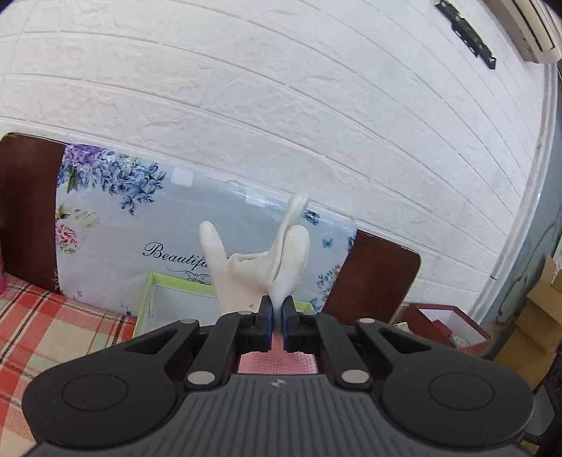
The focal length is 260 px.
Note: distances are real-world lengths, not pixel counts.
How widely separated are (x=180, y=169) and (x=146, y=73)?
0.149m

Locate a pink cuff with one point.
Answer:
[277,361]

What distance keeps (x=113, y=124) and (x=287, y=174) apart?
0.266m

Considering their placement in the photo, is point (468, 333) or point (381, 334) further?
point (468, 333)

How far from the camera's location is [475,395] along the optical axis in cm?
4.1

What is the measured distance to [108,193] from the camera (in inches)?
11.67

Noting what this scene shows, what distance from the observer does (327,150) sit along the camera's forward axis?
0.379 metres

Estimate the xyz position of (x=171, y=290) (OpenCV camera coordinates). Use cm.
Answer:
(-16.2, 8.0, 37.3)

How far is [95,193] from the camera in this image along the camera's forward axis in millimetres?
290

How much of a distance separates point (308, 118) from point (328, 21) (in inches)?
6.74

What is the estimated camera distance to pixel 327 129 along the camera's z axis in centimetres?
36.6

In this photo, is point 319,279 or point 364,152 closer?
point 364,152

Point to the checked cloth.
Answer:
(42, 323)

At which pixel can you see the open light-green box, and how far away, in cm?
(165, 299), 37.3 cm

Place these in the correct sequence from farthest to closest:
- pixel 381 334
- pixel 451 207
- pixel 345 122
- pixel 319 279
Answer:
1. pixel 451 207
2. pixel 319 279
3. pixel 345 122
4. pixel 381 334

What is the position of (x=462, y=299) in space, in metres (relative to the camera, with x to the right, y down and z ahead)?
(0.602, 0.198, 0.673)

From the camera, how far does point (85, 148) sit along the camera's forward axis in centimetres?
27.3

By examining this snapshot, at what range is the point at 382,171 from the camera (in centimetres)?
41.7

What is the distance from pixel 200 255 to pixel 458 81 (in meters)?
0.611

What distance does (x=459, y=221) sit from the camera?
523 millimetres
